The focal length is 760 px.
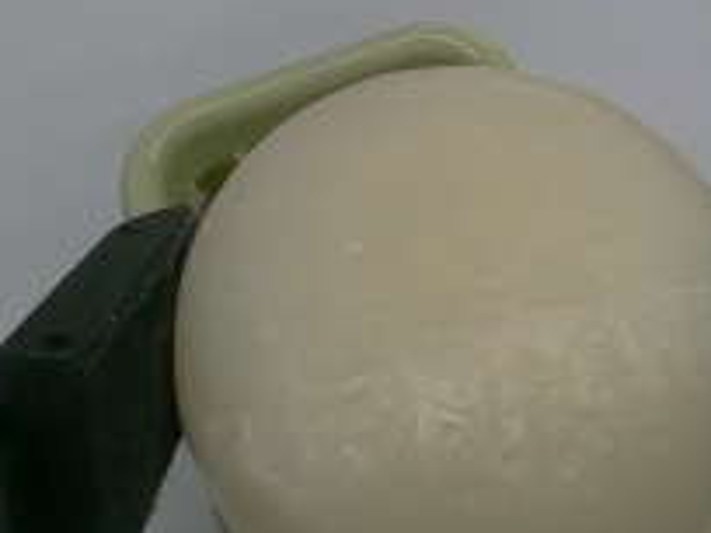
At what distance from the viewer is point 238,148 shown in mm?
161

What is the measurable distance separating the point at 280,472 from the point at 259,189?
0.098ft

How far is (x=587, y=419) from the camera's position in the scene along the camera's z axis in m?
0.07

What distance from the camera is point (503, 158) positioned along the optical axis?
7.9 centimetres

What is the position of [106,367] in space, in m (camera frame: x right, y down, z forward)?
(-0.023, 0.009, 0.070)

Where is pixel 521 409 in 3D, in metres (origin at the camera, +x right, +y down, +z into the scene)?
(0.015, 0.013, 0.068)

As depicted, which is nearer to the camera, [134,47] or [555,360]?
[555,360]

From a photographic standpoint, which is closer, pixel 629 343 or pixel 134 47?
pixel 629 343

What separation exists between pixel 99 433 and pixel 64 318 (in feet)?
0.04

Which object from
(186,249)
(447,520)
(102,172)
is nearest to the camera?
(447,520)

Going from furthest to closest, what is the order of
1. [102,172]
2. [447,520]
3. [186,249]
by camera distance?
[102,172] > [186,249] > [447,520]

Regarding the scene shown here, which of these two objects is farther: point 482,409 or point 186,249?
point 186,249

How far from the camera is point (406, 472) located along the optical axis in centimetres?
6.8

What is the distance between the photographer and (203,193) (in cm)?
16.3

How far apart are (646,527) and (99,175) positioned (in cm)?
15.4

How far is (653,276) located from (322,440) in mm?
35

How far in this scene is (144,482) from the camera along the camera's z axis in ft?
0.26

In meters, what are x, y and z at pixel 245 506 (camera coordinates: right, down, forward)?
(-0.010, 0.022, 0.072)

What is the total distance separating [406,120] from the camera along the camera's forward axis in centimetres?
8.3

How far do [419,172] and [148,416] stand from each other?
3.8 centimetres

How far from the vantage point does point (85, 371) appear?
0.07 m

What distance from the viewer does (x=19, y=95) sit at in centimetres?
19.6
